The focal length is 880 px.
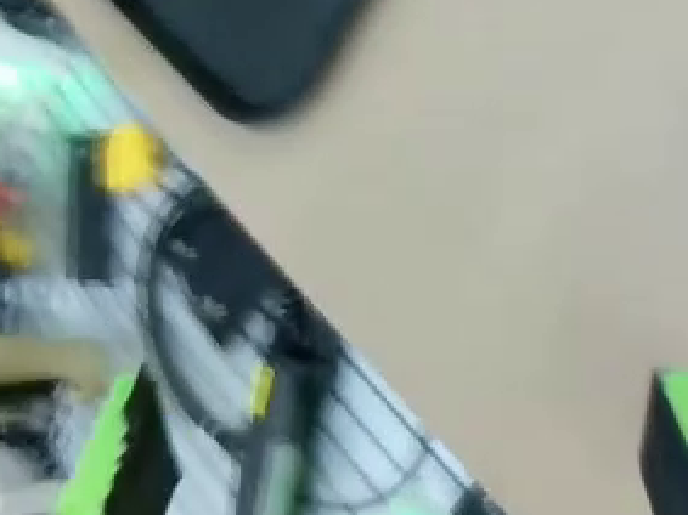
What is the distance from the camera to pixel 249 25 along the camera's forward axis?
51.4 centimetres

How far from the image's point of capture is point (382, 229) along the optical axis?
461 millimetres

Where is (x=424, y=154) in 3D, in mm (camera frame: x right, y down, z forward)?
(41, -52, 444)

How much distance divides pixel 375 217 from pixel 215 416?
356 mm

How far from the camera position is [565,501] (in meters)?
0.396

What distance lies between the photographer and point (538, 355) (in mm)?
406

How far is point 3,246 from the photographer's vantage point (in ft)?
3.039

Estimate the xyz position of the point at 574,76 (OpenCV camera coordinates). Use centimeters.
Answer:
(10.7, -8.3, 39.2)

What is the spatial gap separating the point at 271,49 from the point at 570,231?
0.696 ft

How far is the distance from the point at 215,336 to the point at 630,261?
43.6 centimetres

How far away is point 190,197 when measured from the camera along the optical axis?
74.4 centimetres

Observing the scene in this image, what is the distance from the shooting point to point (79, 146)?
2.804 ft

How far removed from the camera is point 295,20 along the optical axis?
491 millimetres

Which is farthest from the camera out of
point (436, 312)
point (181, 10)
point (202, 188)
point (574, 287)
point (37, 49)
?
point (37, 49)

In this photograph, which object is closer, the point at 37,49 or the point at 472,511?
the point at 472,511

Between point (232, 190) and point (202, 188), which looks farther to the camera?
point (202, 188)

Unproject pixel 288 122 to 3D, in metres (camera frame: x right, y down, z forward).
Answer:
(-0.032, -0.077, 0.501)

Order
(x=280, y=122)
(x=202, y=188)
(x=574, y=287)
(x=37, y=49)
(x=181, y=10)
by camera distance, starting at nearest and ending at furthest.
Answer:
(x=574, y=287)
(x=280, y=122)
(x=181, y=10)
(x=202, y=188)
(x=37, y=49)

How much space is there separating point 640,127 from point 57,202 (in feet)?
2.256

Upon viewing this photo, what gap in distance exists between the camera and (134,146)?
0.795 m

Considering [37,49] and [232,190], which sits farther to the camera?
[37,49]

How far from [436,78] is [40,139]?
0.620 m

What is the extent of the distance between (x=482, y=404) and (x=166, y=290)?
0.432 m
